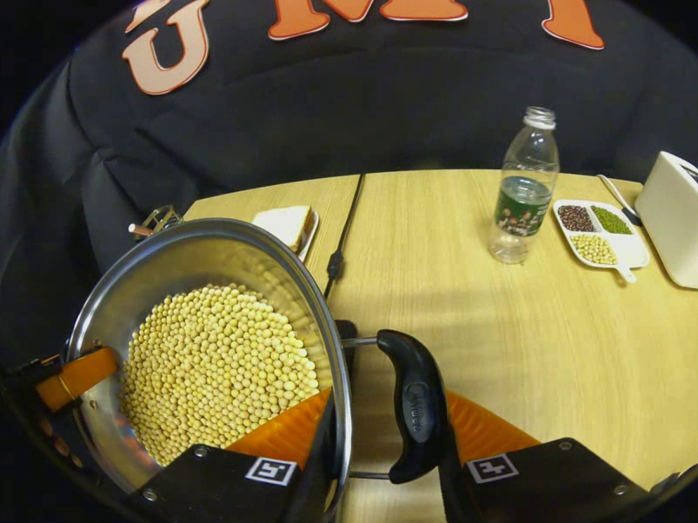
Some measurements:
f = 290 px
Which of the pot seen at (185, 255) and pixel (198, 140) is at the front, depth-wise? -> The pot seen at (185, 255).
